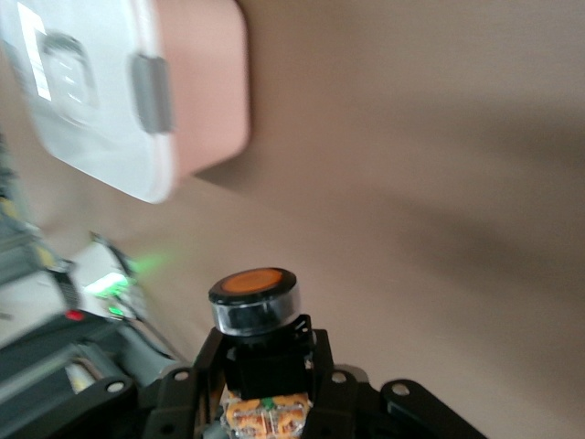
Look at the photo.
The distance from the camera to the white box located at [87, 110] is 39cm.
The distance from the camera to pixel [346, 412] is 10cm.
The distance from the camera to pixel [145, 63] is 30cm.
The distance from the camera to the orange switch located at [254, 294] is 13cm.
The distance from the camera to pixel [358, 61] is 34cm.
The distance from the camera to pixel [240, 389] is 14cm.
